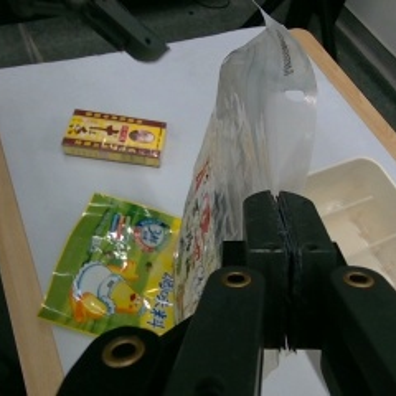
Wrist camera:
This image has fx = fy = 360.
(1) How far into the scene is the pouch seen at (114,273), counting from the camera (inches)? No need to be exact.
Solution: 15 in.
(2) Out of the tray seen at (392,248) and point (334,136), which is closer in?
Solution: The tray seen at (392,248).
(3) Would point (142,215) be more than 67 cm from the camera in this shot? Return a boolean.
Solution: False
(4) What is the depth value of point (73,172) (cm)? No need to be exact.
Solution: 47 cm.
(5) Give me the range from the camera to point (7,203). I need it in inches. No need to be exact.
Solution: 18 in.
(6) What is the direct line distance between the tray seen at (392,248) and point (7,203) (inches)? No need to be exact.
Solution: 18 in.
